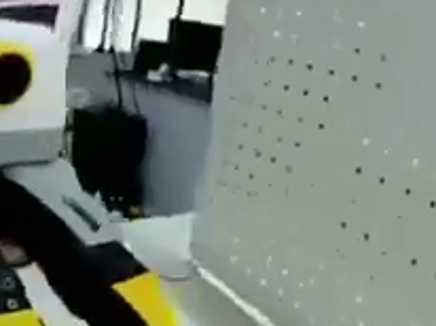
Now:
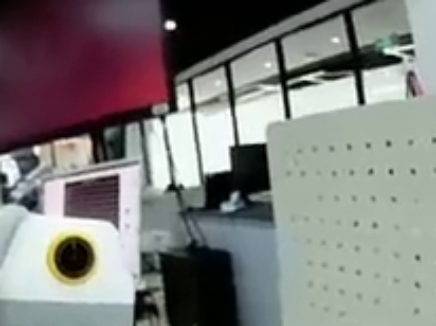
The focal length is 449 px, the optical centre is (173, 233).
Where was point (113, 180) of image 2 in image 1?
[50, 11]
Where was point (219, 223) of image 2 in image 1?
[142, 89]
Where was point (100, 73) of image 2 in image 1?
out of view
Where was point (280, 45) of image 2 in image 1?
out of view
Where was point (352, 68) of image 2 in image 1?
out of view
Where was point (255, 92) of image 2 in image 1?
out of view
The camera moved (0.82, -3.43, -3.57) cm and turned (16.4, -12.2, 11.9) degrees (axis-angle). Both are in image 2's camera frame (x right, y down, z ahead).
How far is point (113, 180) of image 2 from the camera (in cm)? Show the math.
Match in image 1: (50, 11)
Lens distortion: too large to triangulate
Depth ≈ 88.8 cm
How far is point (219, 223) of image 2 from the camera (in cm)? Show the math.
Match in image 1: (142, 89)
Lens distortion: too large to triangulate
Depth ≈ 274.6 cm
